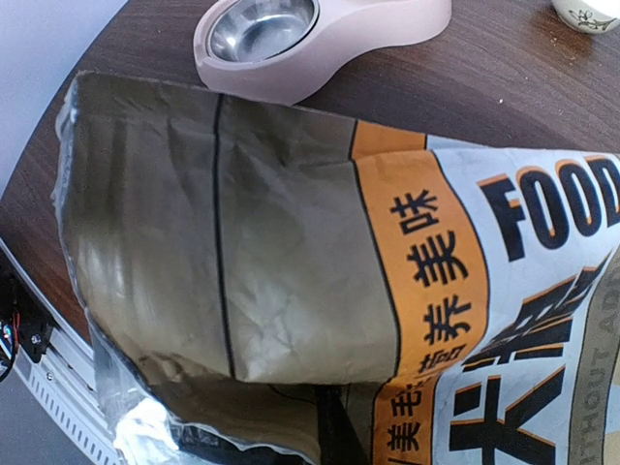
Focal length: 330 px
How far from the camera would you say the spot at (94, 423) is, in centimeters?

25.7 centimeters

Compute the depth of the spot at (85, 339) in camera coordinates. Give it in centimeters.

28.1 centimeters

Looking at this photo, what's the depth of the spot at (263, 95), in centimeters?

28.5 centimeters

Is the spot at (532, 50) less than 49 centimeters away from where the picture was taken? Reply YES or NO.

YES

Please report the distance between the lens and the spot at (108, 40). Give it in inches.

15.2 inches

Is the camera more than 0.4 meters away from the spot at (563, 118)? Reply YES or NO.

NO

